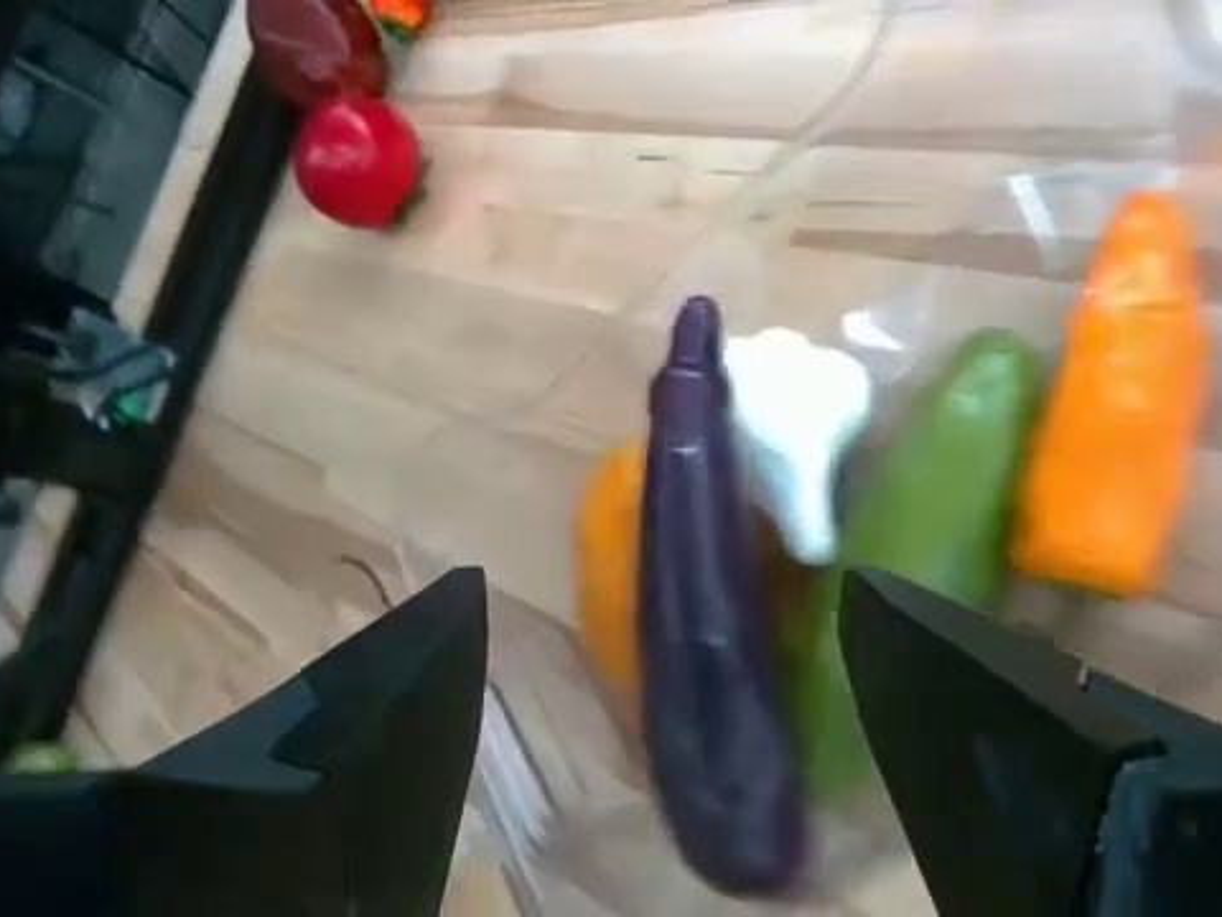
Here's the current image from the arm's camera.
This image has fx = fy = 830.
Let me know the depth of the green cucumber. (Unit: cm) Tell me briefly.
The green cucumber appears at a camera distance of 23.9 cm.
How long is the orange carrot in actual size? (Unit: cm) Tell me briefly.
The maximum extent of the orange carrot is roughly 11.8 cm.
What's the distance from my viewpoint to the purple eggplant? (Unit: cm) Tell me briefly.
In camera coordinates, the purple eggplant has a depth of 22.7 cm.
